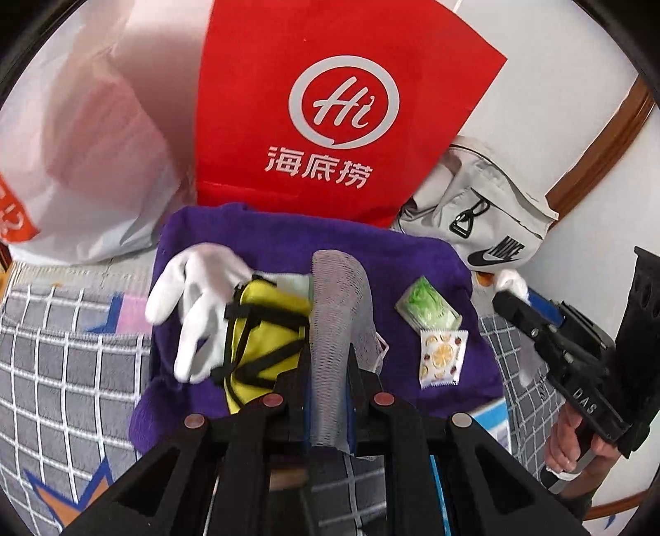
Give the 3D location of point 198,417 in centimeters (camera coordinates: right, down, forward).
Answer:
(-3.8, 3.9, 6.2)

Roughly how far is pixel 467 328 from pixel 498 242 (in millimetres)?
144

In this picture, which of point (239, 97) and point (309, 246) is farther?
point (309, 246)

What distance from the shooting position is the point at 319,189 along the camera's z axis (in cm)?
23.1

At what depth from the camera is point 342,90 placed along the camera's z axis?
143 mm

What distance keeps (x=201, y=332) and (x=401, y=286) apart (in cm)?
22.3

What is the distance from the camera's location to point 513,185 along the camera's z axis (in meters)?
0.25

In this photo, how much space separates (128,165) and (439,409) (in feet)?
1.13

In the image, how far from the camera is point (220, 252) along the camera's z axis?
17.8 cm

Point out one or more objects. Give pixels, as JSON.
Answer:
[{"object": "checked bedcover", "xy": [62, 330]}]

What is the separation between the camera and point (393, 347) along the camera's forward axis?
0.810ft

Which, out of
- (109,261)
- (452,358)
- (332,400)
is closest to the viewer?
(332,400)

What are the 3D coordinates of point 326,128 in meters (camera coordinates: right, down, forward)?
(0.001, -0.125, 0.172)

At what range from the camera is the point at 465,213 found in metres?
0.28

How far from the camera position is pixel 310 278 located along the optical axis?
0.781 ft

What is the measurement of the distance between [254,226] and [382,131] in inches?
5.67

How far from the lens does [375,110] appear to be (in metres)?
0.16

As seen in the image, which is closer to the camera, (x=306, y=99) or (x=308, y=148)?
(x=306, y=99)
